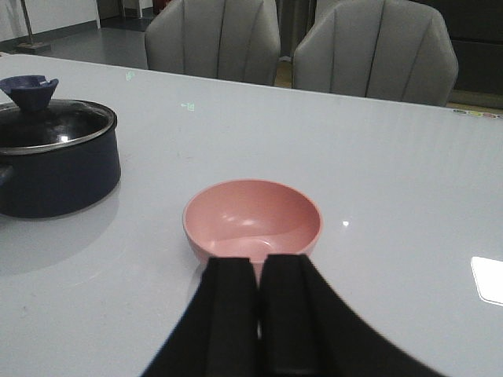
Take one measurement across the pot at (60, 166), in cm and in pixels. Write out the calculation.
Physical size ≈ 14.4 cm
Edge pixels: (60, 100), (60, 214)
Apparent size = 214 - 100 = 114 px
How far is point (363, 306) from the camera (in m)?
0.362
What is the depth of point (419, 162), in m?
0.621
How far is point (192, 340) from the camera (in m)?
0.076
